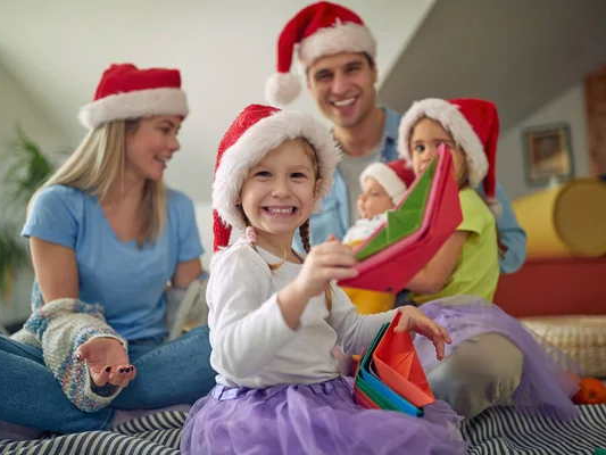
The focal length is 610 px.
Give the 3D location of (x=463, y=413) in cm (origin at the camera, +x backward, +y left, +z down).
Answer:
(-149, -39, 45)

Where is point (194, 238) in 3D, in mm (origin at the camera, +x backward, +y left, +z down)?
(-2023, 354, 35)

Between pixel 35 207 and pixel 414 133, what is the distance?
111cm

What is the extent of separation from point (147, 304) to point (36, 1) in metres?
2.32

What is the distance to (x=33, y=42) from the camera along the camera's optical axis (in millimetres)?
3704

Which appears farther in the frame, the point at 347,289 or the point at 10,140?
the point at 10,140

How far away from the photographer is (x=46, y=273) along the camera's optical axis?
1704 mm

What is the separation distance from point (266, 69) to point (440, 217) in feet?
9.24

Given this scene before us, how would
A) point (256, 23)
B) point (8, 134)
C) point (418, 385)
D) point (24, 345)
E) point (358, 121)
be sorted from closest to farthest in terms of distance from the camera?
point (418, 385)
point (24, 345)
point (358, 121)
point (256, 23)
point (8, 134)

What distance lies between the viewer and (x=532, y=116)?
16.5 ft

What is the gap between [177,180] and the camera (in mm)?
4498

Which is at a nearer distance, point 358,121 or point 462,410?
point 462,410

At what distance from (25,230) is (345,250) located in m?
1.20

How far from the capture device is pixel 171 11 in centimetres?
332

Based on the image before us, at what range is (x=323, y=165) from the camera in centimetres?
119

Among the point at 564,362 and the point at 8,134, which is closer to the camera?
the point at 564,362

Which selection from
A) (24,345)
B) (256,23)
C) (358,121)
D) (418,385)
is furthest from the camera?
(256,23)

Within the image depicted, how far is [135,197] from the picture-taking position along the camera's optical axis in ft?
6.34

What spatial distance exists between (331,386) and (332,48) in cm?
146

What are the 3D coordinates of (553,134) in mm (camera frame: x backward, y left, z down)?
(-4980, -2038, -755)

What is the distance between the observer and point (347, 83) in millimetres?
2195

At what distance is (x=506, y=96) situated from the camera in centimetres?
440

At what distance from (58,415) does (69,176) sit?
709 millimetres
